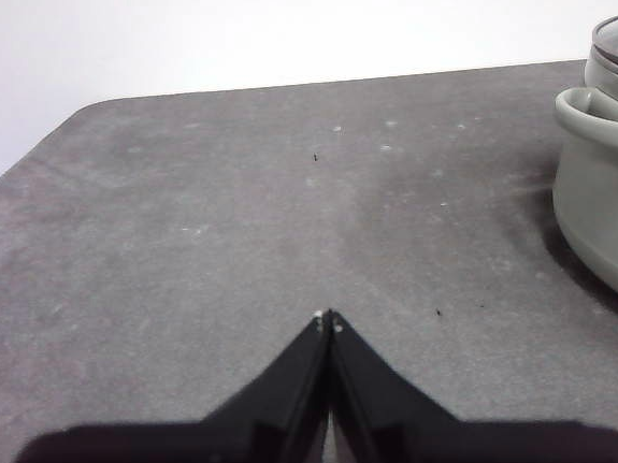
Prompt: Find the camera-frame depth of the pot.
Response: Roughly 264 mm.

